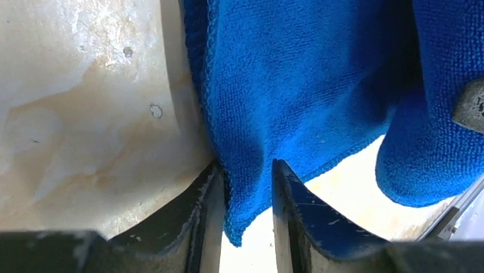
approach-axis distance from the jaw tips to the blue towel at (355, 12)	0.059 meters
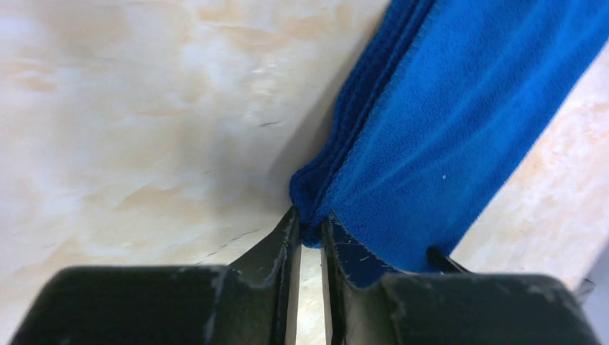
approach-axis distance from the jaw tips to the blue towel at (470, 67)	0.065 meters
